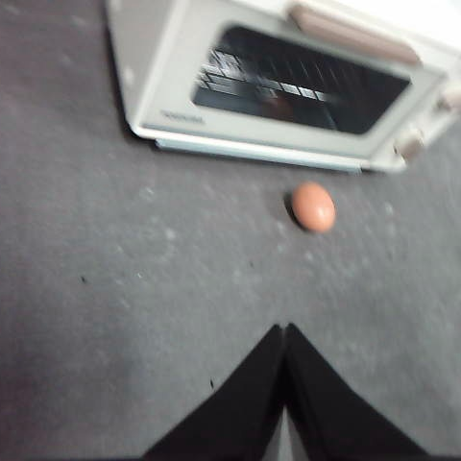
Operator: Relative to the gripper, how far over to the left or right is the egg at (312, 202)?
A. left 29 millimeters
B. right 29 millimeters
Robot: B
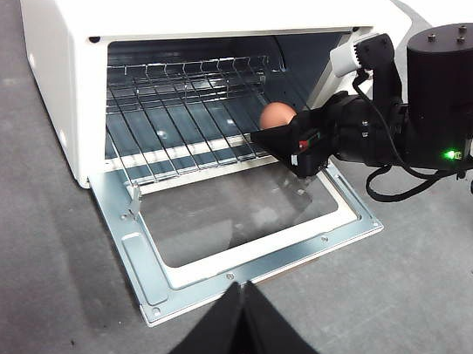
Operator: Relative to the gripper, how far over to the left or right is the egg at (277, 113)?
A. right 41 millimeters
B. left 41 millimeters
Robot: A
